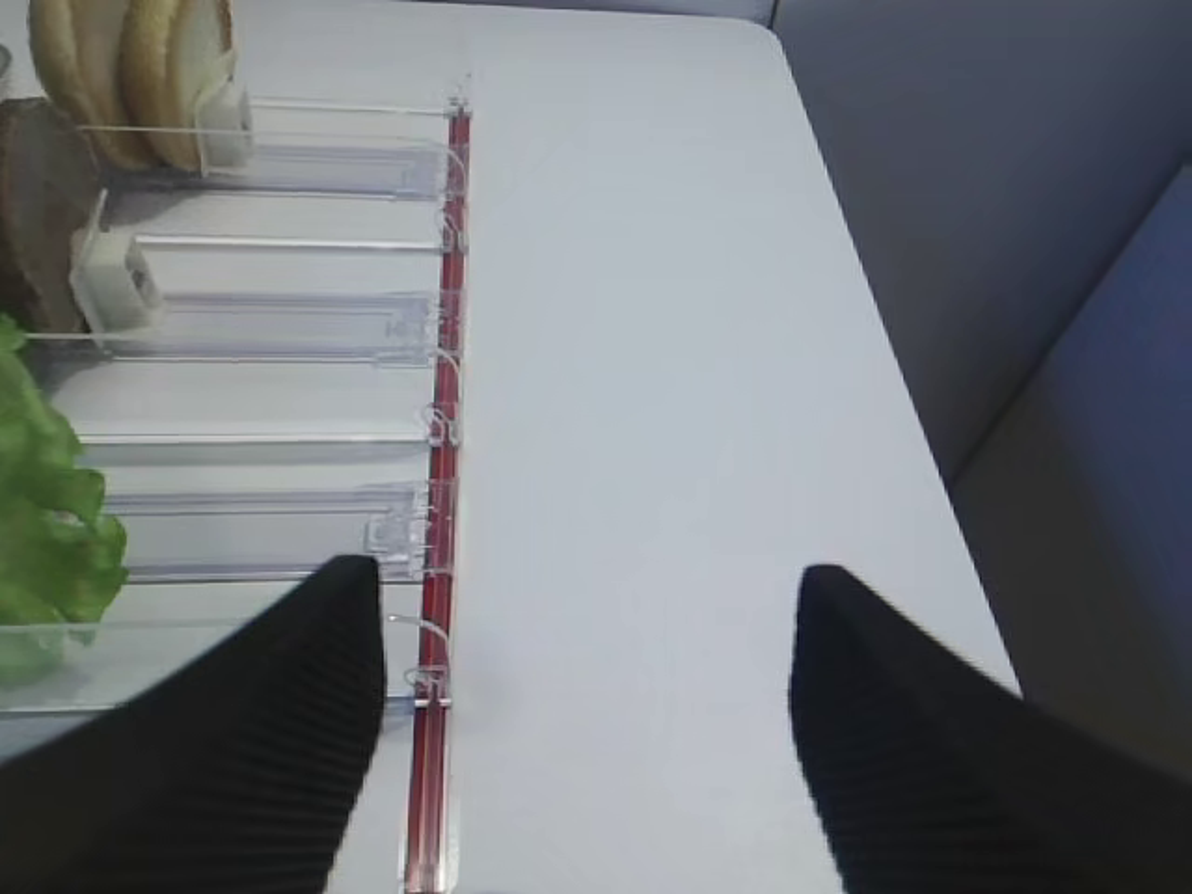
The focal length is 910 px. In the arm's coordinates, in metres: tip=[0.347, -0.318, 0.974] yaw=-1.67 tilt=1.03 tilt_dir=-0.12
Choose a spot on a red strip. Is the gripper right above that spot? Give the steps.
Red strip: pixel (444, 468)
Spot straight below the gripper: (579, 883)
Gap right in the image ~ -0.054 m
Gap up in the image ~ 0.144 m
Image right, in the arm's axes = (cos(yaw), sin(yaw)) = (cos(-1.67), sin(-1.67)) = (-0.099, -0.995)
Image up, in the arm's axes = (-sin(yaw), cos(yaw)) = (0.995, -0.099)
Move = gap right * image right + gap up * image up = -0.054 * (-0.099, -0.995) + 0.144 * (0.995, -0.099) = (0.149, 0.039) m
New position = tip + move = (0.347, -0.318) + (0.149, 0.039) = (0.496, -0.279) m
Length of the move = sqrt(0.149**2 + 0.039**2) = 0.154 m
Lined up (within 0.02 m)? 0.154 >= 0.02, so no
